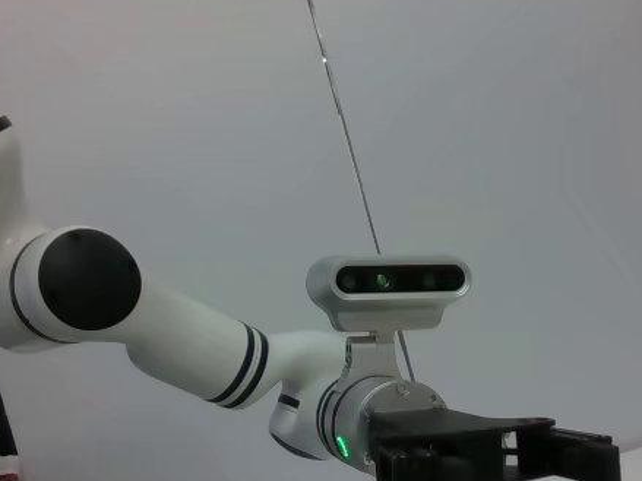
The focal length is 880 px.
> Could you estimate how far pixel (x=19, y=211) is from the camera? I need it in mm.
Roughly 523 mm from the viewpoint.
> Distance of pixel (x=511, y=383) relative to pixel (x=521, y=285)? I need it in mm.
Roughly 104 mm in a straight line.
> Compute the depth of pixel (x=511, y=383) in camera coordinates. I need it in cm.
About 92.2 cm from the camera.
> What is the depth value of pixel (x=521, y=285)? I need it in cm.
It's roughly 92.8 cm from the lens.
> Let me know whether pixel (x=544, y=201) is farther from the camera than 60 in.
No.
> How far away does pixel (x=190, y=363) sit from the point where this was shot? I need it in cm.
Roughly 56.2 cm.
